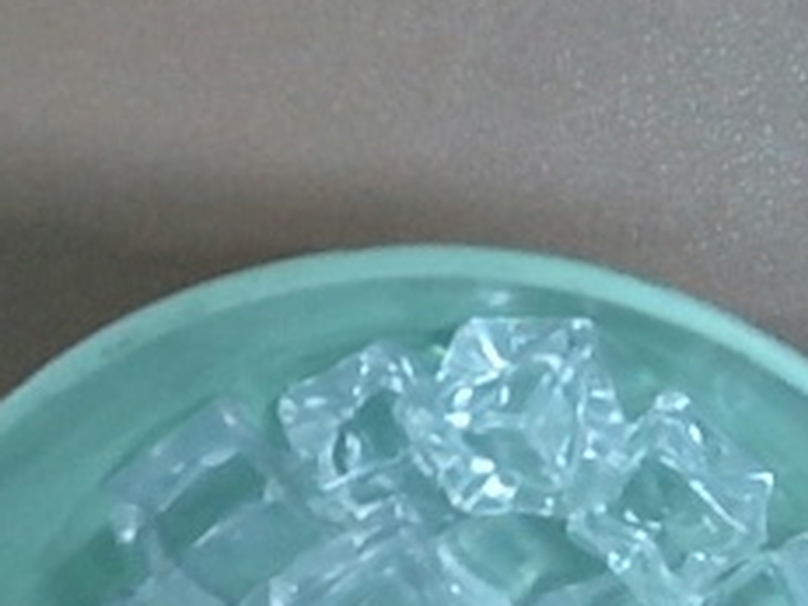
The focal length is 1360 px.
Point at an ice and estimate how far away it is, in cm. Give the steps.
Position in the image: (519, 418)
Edge pixels: (404, 416), (620, 416)
Apparent span = 620 - 404 = 216 px
Physical span: about 2.5 cm
Depth = focal length * physical span / apparent span = 1360 * 2.5 / 216 = 15.7 cm
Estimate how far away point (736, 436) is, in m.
0.157
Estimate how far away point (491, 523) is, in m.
0.166
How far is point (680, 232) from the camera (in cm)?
18.4
